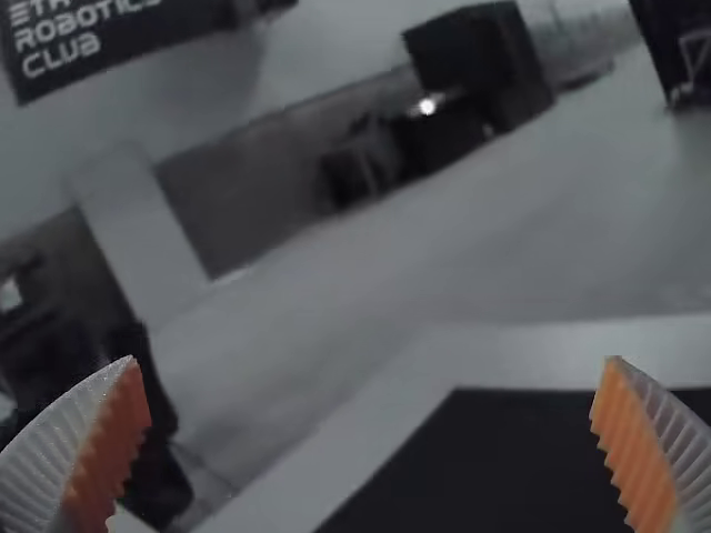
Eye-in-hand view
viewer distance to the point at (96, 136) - 8.6 feet
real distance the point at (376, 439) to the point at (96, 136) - 7.3 feet
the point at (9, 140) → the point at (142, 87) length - 2.4 feet
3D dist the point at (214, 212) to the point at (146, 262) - 1.5 feet
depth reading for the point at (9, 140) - 7.7 feet
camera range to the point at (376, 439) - 3.6 feet
